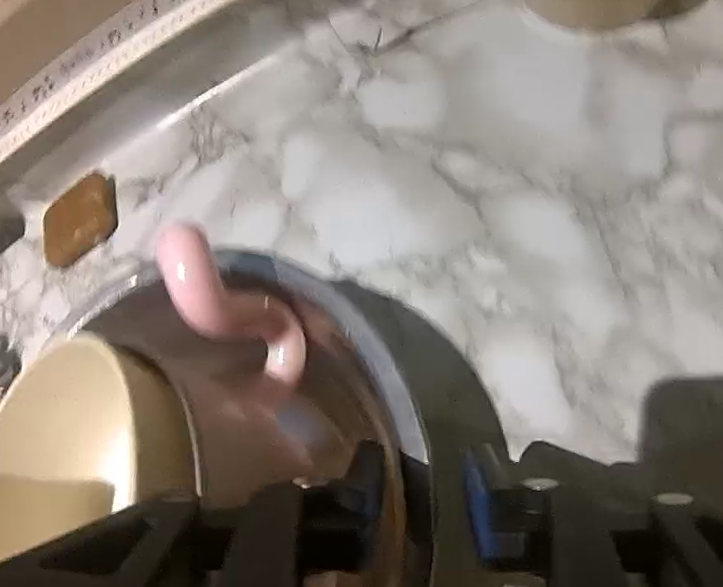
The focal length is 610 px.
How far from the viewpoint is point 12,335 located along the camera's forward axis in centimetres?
34.0

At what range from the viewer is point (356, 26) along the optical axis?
0.335 metres

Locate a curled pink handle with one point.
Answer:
(200,292)

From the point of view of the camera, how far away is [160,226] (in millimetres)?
323

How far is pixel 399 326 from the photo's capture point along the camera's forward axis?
9.60 inches

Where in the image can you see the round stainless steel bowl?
(352,346)

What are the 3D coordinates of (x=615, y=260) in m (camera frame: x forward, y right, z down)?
(0.222, 0.096, -0.013)

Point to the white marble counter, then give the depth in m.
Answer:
(561, 181), 0.245 m

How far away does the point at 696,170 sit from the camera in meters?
0.225

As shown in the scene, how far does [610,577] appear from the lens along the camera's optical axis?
0.065 meters

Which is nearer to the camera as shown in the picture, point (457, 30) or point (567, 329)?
point (567, 329)

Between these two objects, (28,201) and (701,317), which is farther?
(28,201)

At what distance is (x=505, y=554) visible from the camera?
9.1 centimetres

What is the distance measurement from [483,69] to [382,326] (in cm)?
14.2

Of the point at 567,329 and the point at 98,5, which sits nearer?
the point at 567,329

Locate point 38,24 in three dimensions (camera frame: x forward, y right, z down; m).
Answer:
(0.290, -0.186, -0.151)

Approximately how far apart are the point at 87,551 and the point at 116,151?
0.337m

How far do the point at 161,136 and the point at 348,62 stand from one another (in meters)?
0.124

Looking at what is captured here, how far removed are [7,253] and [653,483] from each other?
0.408 m

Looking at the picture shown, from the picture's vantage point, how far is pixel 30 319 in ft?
1.113
